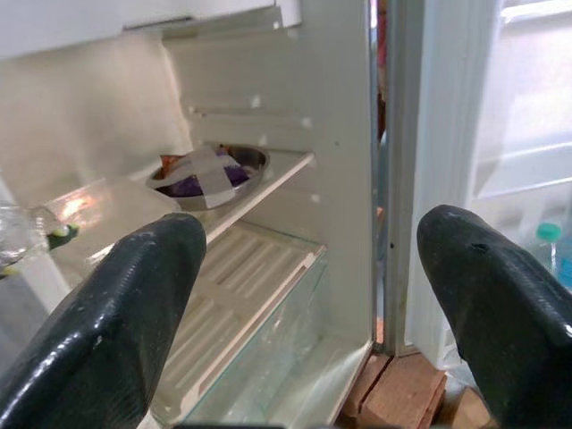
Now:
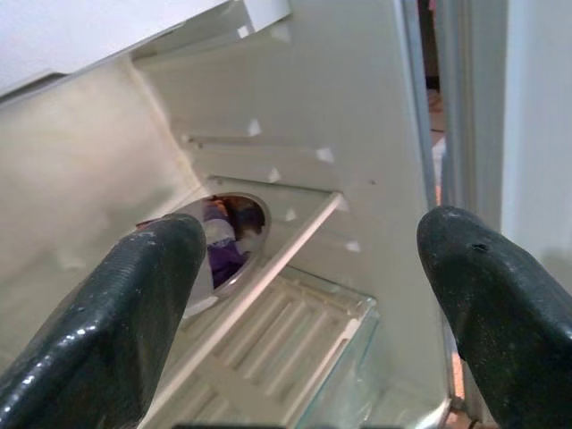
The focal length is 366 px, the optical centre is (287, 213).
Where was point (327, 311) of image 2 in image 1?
[291, 248]
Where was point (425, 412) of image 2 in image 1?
[353, 350]
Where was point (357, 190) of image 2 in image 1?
[325, 150]
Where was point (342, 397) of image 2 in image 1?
[296, 317]
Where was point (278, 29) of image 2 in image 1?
[291, 31]
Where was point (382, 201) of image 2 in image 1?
[342, 158]
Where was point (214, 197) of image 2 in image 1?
[221, 145]
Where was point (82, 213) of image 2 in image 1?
[105, 149]
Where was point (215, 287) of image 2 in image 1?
[232, 187]
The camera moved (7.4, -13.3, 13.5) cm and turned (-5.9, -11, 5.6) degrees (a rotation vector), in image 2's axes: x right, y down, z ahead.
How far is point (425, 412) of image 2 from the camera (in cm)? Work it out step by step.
Match in image 1: (353, 350)
Lens distortion: small
Without the rotation = (353, 350) rotated by (5.9, 11, -5.6) degrees = (437, 304)
Disparity in y = 304 - 412 = -108 px
Pixels from centre = 304 - 213 = 91 px
Depth = (focal length * move down - pixels from centre * move ahead) / disparity = (366 * (-13.3) - 91 * 13.5) / (-108) = (-4867.8 - 1228.5) / (-108) = -6096.3 / (-108) = 56.4 cm
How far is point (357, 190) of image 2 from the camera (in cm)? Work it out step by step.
Match in image 1: (325, 150)
Lens distortion: small
Without the rotation = (325, 150) rotated by (5.9, 11, -5.6) degrees = (391, 100)
Disparity in y = 100 - 190 = -90 px
Pixels from centre = 100 - 213 = -113 px
Depth = (focal length * move down - pixels from centre * move ahead) / disparity = (366 * (-13.3) - (-113) * 13.5) / (-90) = (-4867.8 - (-1525.5)) / (-90) = -3342.3 / (-90) = 37.1 cm
